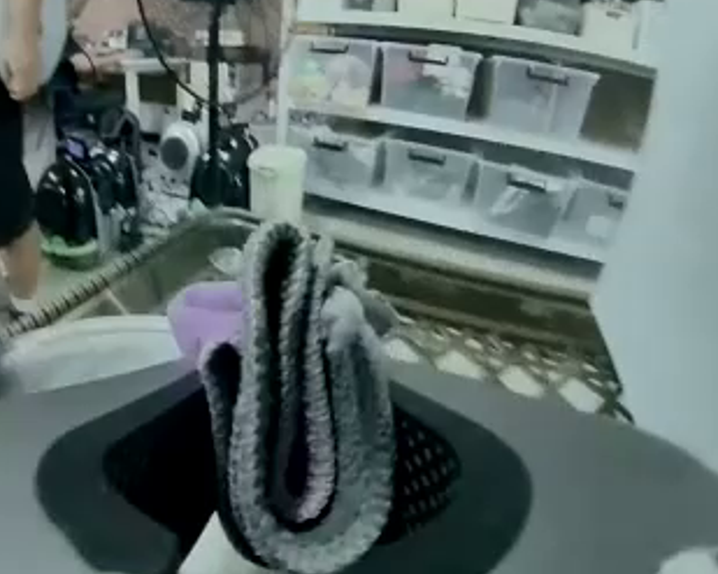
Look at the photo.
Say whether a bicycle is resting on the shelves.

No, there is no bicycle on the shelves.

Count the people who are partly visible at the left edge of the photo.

There is one person partly visible there.

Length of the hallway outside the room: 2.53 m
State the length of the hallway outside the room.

2.53 m

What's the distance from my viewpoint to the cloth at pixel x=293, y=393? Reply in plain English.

The estimated depth of the cloth at pixel x=293, y=393 from the camera is 8 cm.

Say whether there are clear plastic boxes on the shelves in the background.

Yes, there are.

